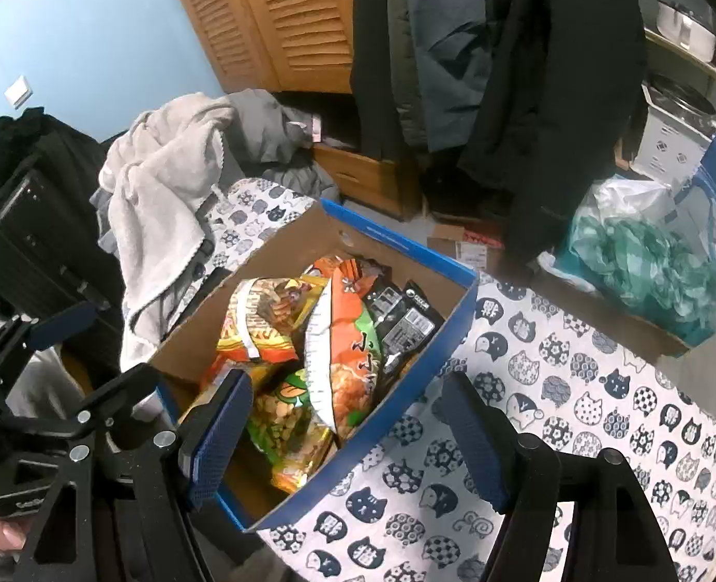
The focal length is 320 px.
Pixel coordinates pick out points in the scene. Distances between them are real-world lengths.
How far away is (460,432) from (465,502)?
0.252 m

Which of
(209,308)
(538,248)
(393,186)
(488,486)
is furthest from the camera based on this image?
(393,186)

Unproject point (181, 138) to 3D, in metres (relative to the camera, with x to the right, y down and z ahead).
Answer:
(-0.342, -0.299, 0.503)

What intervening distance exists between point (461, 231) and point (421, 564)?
0.753 metres

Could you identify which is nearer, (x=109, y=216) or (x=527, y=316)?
(x=527, y=316)

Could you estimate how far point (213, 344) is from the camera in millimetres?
359

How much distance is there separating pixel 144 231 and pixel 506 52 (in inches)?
27.11

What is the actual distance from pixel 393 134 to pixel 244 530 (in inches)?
26.42

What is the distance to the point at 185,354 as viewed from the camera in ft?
1.102

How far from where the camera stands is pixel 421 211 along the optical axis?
3.187ft

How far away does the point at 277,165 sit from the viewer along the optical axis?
0.888 metres

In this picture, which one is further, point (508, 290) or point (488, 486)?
point (508, 290)

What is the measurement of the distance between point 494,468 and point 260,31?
1.006 metres

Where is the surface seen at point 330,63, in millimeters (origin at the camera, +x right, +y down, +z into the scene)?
(-61, -553, 633)

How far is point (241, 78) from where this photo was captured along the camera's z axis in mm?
862

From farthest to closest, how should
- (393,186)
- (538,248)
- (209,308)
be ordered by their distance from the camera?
(393,186), (538,248), (209,308)

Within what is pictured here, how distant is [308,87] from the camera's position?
73.9 centimetres

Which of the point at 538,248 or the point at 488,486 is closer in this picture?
the point at 488,486

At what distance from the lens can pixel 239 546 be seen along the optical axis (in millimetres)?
408

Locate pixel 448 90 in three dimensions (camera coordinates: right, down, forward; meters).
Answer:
(0.163, -0.354, 0.468)

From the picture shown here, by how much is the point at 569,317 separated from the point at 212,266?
56.8cm

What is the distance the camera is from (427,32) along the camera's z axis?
0.378m

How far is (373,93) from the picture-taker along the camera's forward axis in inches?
21.62
